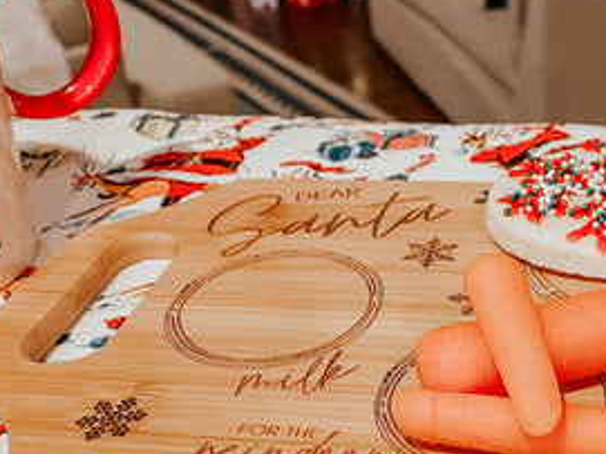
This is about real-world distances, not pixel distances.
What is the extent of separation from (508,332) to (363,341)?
140 mm

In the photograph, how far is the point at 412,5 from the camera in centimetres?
316

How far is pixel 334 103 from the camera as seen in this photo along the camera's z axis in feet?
10.6

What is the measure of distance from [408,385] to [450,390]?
5 cm

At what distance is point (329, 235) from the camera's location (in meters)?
0.79

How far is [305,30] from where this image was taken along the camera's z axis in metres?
3.92

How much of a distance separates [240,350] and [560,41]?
176 centimetres

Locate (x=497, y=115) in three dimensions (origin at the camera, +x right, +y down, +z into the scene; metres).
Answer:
(0.51, -0.29, 2.58)

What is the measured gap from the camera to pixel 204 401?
2.03 ft

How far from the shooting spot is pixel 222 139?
41.5 inches

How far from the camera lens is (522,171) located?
0.77 meters

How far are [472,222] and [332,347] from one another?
0.19 metres

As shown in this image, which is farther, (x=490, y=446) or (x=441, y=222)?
(x=441, y=222)

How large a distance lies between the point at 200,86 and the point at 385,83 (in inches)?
55.5

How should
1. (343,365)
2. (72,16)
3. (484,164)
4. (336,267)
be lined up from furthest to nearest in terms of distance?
1. (72,16)
2. (484,164)
3. (336,267)
4. (343,365)

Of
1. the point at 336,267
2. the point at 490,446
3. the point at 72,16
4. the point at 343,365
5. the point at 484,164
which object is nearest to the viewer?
the point at 490,446

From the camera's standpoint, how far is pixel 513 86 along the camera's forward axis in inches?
96.8

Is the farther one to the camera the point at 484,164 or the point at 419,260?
the point at 484,164

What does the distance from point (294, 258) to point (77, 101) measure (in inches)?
8.8

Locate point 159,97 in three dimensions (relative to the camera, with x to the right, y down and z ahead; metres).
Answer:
(-0.27, -0.25, 2.00)

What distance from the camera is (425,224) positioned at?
0.78 metres

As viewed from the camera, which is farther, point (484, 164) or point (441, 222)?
point (484, 164)

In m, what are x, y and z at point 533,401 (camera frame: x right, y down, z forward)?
(0.12, 0.09, 0.50)
